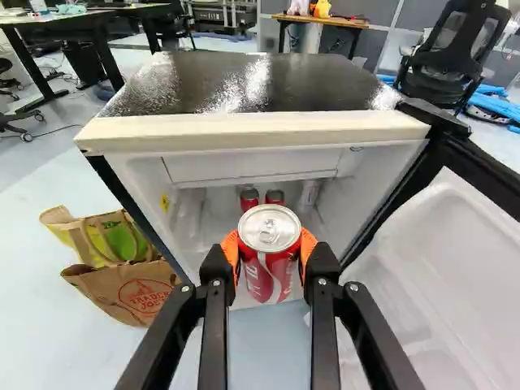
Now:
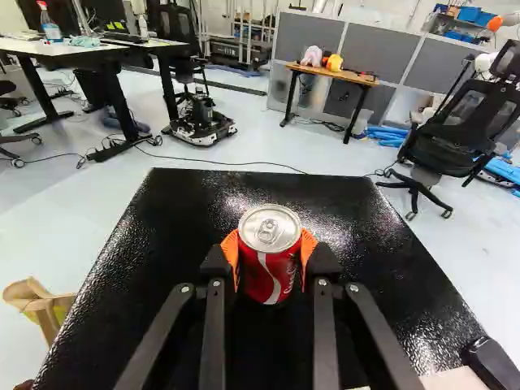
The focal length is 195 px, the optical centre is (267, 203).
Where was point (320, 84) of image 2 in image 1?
[310, 35]
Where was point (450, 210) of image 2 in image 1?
hidden
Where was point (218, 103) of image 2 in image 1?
hidden
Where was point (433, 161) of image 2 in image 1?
[423, 93]
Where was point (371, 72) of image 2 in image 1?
[361, 16]
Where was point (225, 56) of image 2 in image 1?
[210, 22]
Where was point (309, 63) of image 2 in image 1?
[297, 12]
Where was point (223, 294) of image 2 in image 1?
on the gripper
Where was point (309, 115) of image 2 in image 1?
hidden
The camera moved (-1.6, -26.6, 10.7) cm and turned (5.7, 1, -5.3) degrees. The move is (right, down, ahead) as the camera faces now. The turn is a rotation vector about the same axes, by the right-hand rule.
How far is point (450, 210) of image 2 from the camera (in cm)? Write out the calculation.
In image 1: hidden, so can't triangulate
Depth by eye ≈ 163.3 cm
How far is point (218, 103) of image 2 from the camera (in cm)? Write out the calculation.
In image 1: hidden, so can't triangulate
Depth by eye ≈ 306.2 cm
